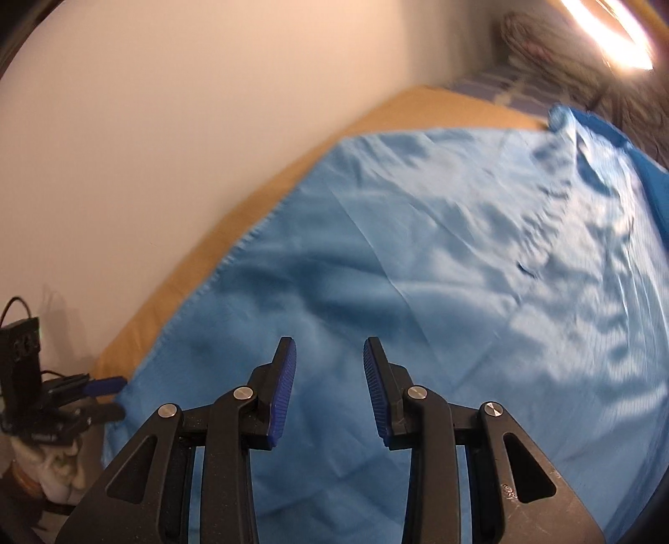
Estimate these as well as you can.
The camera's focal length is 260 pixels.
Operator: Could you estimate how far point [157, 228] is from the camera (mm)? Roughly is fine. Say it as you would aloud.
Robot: two hundred sixty-six millimetres
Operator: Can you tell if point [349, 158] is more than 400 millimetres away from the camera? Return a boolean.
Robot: false
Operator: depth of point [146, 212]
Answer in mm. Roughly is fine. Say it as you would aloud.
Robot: two hundred forty-four millimetres
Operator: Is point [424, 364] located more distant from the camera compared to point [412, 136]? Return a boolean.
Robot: false
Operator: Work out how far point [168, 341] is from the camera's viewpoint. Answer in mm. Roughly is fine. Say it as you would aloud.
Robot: two hundred nineteen millimetres
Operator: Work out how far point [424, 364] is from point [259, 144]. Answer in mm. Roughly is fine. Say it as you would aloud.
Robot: three hundred thirty-one millimetres
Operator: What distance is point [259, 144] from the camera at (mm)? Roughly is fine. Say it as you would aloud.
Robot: three hundred sixteen millimetres
